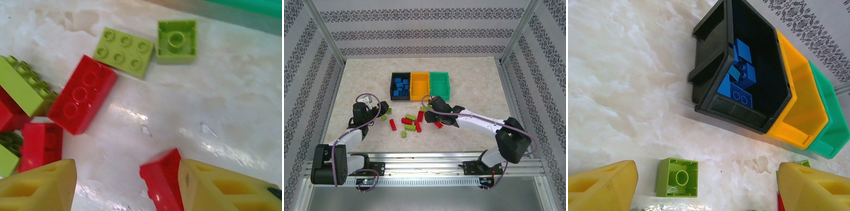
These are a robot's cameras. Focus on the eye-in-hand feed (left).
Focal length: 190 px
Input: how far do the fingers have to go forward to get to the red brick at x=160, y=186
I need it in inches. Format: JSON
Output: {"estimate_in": 1.0}
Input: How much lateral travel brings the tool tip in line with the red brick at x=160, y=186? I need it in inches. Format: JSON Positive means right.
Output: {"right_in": 0.9}
